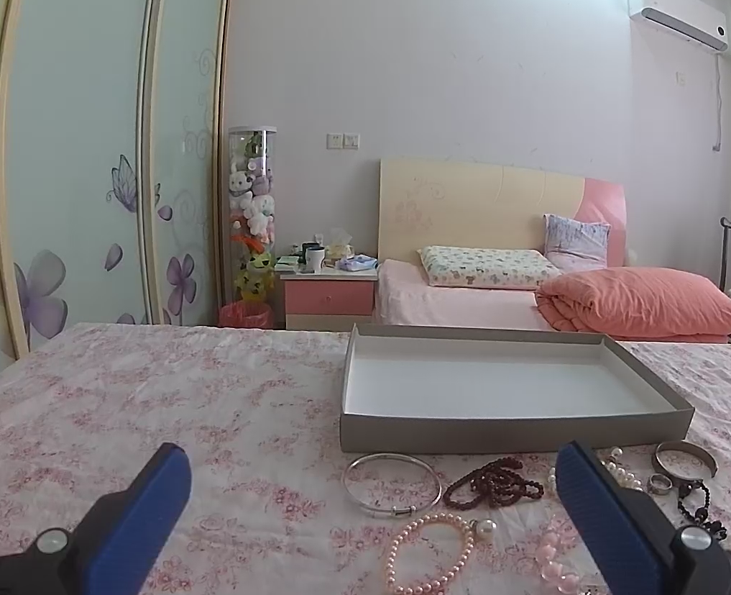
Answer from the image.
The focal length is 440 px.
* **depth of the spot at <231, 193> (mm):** 2139
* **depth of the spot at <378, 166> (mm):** 2330
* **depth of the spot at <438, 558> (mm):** 225
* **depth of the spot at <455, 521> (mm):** 254
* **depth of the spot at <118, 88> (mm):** 1198
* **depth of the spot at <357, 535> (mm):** 243
